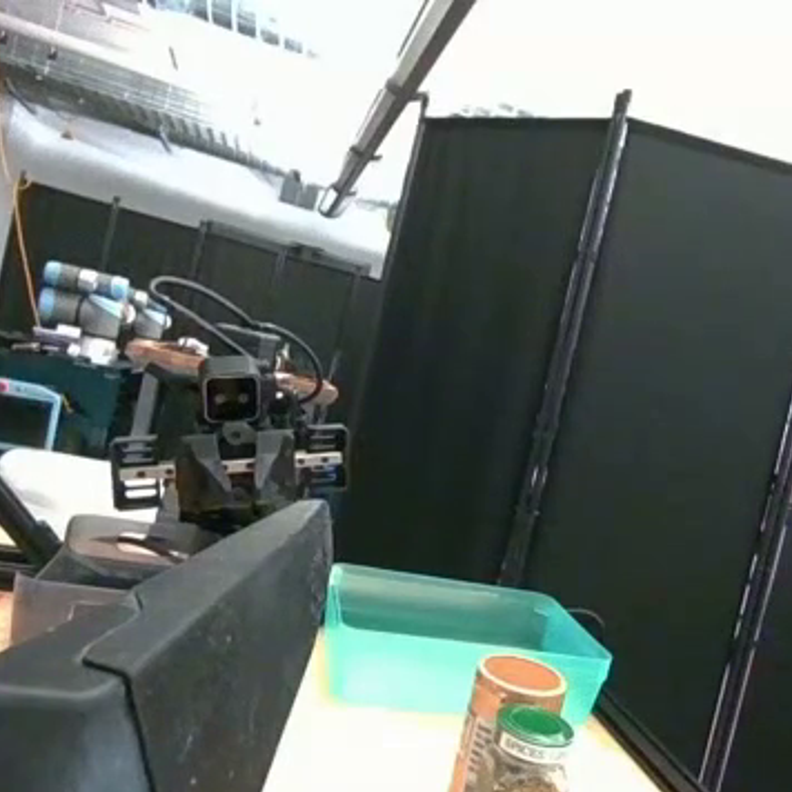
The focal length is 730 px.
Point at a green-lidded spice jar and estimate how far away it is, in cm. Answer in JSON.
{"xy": [537, 724], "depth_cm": 39.7}
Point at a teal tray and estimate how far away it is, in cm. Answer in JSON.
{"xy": [428, 659], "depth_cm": 60.9}
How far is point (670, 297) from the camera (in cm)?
156.2
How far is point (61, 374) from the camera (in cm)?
276.2
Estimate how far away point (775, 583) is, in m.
1.623
